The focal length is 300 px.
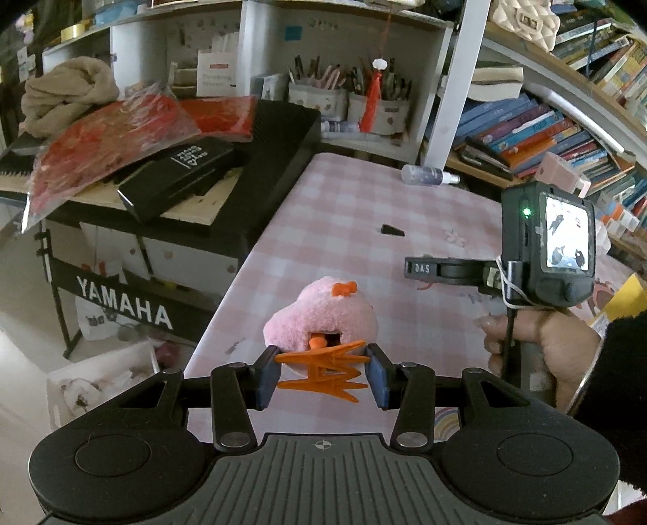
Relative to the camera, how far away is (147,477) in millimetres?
42

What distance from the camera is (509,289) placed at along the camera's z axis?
0.17 m

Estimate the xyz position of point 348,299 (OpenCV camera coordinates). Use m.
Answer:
(0.011, 0.010, 0.149)

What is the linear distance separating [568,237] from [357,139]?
1.720 ft

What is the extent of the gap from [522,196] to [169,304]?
0.76 m

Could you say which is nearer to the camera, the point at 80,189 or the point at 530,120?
the point at 80,189

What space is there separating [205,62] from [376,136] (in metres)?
0.43

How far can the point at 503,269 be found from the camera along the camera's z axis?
18.3cm

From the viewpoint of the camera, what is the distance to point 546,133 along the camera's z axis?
1.504ft

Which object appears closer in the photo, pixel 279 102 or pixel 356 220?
pixel 356 220

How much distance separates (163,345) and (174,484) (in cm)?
106.7

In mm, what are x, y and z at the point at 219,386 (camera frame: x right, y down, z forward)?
(-32, 32, 84)

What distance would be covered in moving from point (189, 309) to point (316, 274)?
20.02 inches

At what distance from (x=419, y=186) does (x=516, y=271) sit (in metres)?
0.36

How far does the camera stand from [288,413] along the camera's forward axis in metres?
0.21

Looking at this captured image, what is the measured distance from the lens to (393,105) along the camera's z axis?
0.58 metres

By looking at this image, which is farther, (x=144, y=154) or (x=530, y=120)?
(x=530, y=120)

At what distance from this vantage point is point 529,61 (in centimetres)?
38.4

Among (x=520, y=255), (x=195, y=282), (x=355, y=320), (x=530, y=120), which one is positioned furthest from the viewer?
(x=195, y=282)

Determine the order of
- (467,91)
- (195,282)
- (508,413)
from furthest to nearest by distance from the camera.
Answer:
(195,282), (467,91), (508,413)

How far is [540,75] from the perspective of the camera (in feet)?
1.35

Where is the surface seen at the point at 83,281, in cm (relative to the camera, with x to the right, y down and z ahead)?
(-73.1, 0.6, 70.2)

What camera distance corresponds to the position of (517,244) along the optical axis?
0.17m
